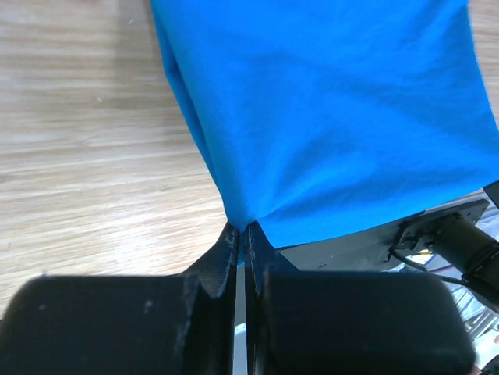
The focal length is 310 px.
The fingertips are eight centimetres off the tabletop.
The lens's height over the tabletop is eighteen centimetres.
